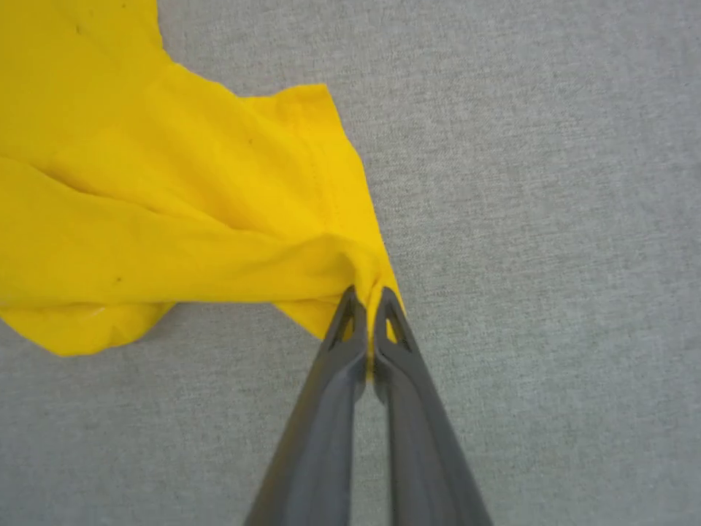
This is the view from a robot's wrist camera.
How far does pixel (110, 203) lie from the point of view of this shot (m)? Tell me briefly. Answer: The estimated depth of pixel (110, 203) from the camera is 0.133 meters.
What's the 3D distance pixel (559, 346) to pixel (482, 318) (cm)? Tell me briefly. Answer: The real-world distance between pixel (559, 346) and pixel (482, 318) is approximately 3.1 centimeters.
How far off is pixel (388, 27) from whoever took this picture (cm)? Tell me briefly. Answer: The z-distance from the camera to pixel (388, 27) is 14.7 centimeters.
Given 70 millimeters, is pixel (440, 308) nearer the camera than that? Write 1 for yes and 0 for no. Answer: 0
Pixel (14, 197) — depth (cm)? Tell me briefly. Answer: The distance between the lens and pixel (14, 197) is 13.9 centimeters.
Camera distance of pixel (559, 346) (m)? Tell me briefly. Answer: In this image, the depth of pixel (559, 346) is roughly 0.134 meters.
